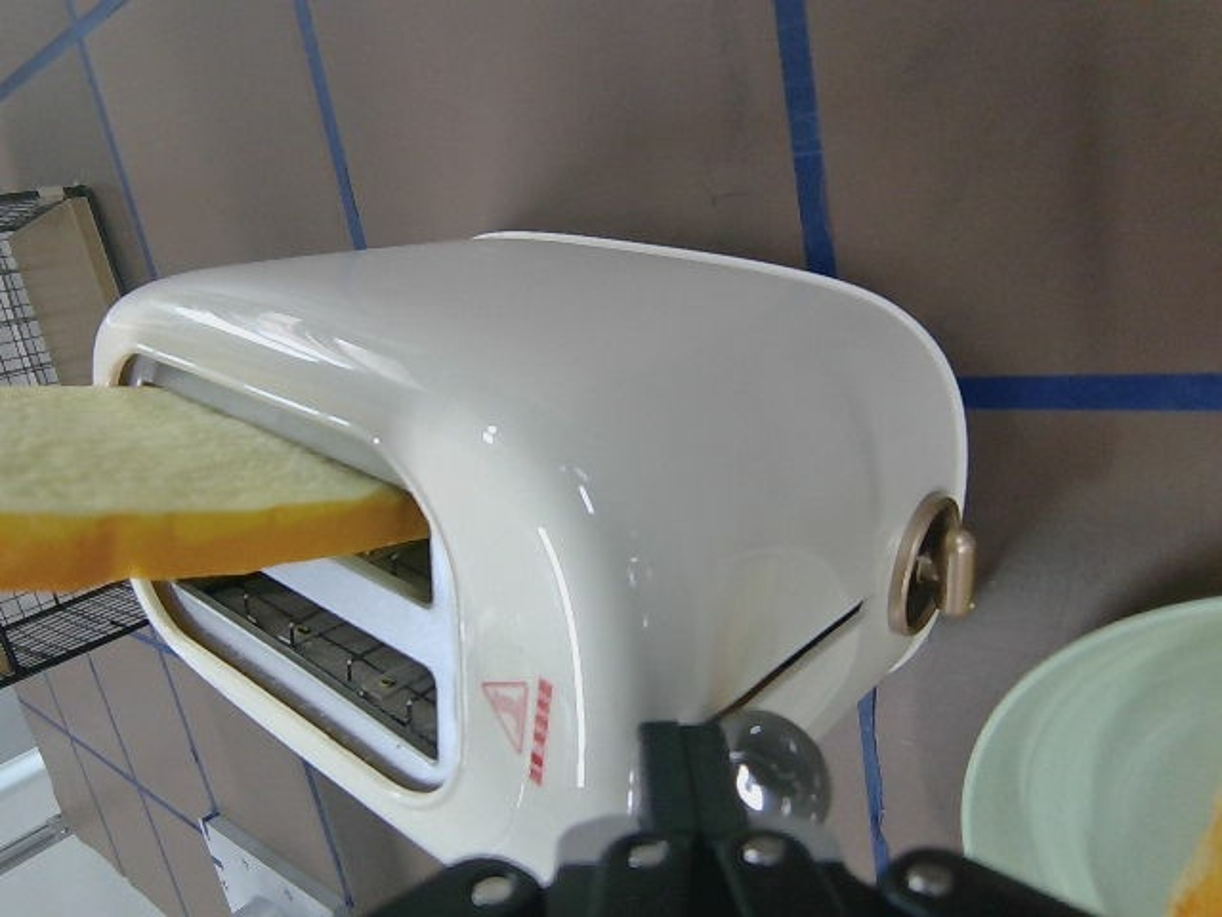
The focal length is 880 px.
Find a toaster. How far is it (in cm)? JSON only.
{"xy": [680, 467], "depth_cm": 17.5}
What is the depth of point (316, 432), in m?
0.205
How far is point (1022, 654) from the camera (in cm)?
28.2
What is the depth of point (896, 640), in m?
0.238
